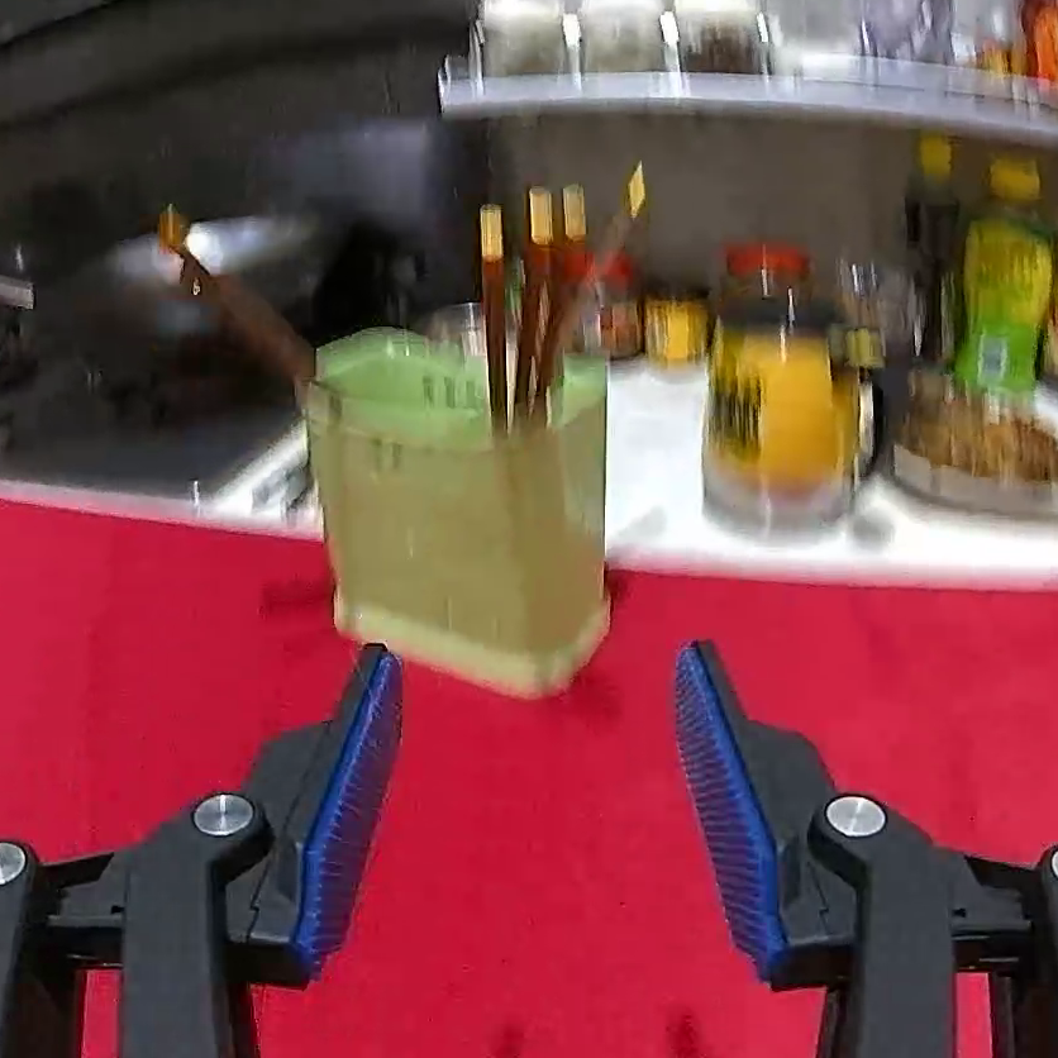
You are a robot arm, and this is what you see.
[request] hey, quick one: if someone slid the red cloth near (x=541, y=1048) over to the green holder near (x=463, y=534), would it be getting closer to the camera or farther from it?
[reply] Farther
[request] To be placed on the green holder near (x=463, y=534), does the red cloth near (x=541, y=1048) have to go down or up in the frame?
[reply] Up
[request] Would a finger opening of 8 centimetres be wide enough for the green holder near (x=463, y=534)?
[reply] No
